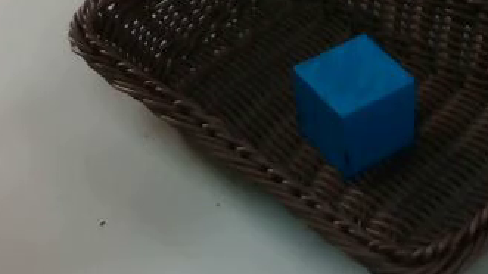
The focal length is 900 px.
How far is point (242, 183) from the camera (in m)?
0.523
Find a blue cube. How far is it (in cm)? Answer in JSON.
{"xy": [354, 96], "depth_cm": 47.6}
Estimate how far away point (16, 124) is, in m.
0.565
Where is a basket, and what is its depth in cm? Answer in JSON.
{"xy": [201, 33], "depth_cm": 58.7}
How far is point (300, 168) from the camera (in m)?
0.513
